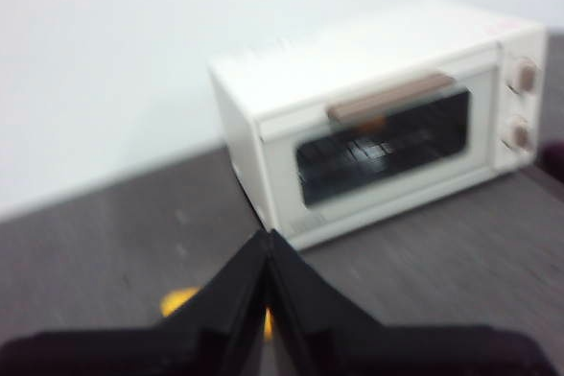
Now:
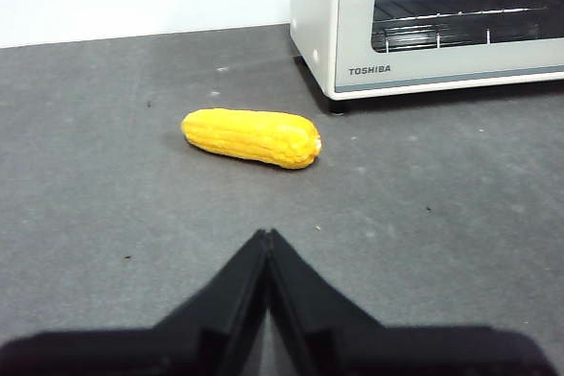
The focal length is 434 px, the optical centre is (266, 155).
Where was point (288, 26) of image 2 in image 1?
[228, 153]
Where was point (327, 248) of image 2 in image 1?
out of view
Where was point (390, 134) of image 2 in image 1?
[336, 272]
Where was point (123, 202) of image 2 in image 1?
out of view
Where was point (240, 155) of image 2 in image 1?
hidden
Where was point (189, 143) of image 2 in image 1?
hidden
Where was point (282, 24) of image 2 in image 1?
[222, 148]
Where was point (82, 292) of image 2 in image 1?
out of view
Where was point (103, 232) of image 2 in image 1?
out of view
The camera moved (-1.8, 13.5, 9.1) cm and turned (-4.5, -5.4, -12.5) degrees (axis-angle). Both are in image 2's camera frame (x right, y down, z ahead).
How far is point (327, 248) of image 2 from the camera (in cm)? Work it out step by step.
In image 1: out of view, so can't triangulate
Estimated depth: about 29.3 cm
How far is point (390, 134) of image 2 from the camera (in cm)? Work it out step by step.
In image 1: (336, 272)
Lens distortion: small
Corrected for the turn = (336, 272) rotated by (4.5, 5.4, 12.5) degrees = (353, 255)
Disparity in y = 255 - 134 = 121 px
Pixels from centre = 255 - 155 = 100 px
Depth = (focal length * move down - pixels from centre * move ahead) / disparity = (434 * 13.5 - 100 * 9.1) / 121 = (5859 - 910) / 121 = 4949 / 121 = 40.9 cm
